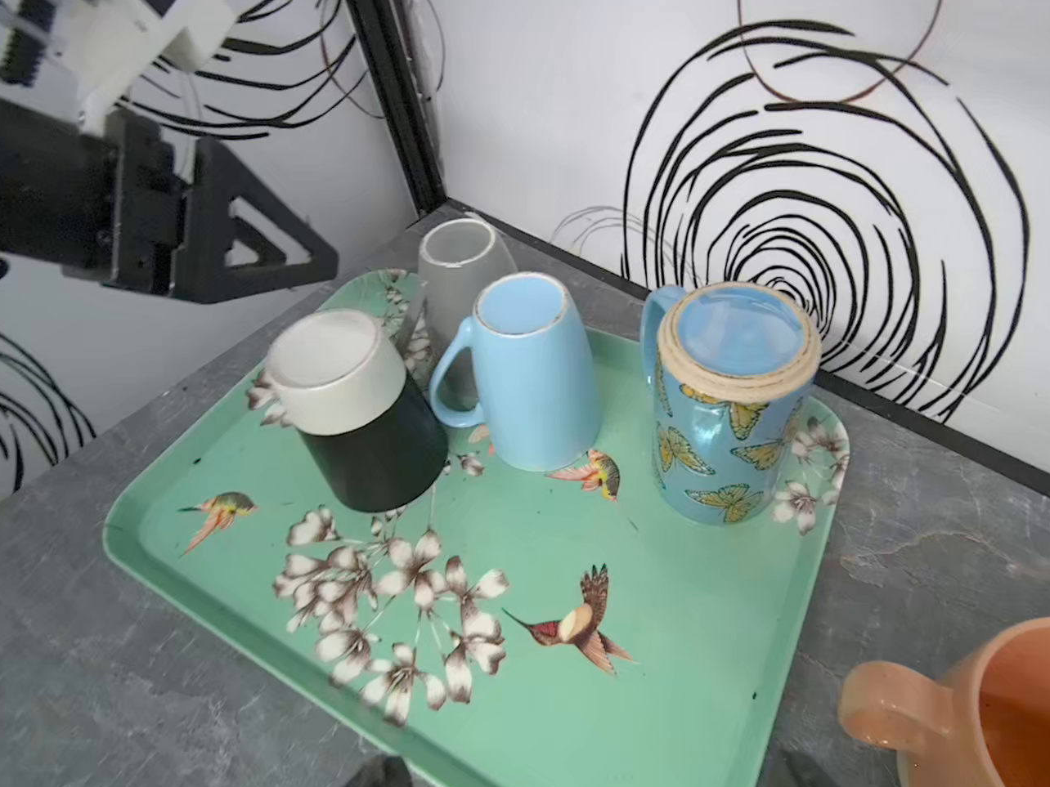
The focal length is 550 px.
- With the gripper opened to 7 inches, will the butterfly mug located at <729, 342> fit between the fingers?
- yes
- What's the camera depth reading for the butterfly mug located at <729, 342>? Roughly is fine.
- The butterfly mug located at <729, 342> appears at a camera distance of 11 inches.
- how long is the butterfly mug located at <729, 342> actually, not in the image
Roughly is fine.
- Judging from the image, the butterfly mug located at <729, 342> is about 5 inches long.
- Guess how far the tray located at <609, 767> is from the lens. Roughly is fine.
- The estimated depth of the tray located at <609, 767> from the camera is 11 inches.
